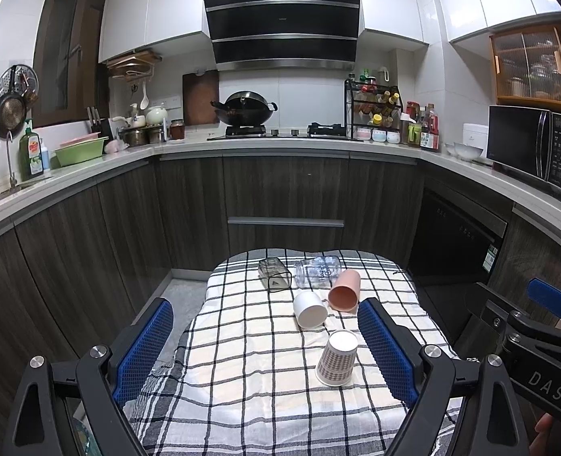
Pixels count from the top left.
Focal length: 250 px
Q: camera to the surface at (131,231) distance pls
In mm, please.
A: 987 millimetres
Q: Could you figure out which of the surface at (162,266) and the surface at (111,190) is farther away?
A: The surface at (162,266)
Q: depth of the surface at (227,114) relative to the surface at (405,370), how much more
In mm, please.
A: 1149 millimetres
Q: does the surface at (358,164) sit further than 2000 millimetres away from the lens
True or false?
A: False
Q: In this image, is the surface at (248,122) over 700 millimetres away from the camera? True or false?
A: True
